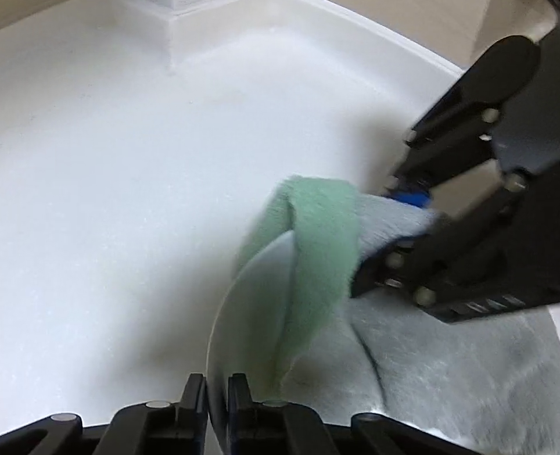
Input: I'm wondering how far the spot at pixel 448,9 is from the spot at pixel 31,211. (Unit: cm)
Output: 35.9 cm
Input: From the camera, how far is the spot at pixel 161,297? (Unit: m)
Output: 0.241 m
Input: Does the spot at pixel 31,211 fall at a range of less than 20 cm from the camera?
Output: no
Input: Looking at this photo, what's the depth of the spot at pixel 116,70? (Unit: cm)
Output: 39.2 cm
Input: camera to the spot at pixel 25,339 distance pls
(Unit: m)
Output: 0.215 m
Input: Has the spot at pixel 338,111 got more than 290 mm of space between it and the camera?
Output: yes
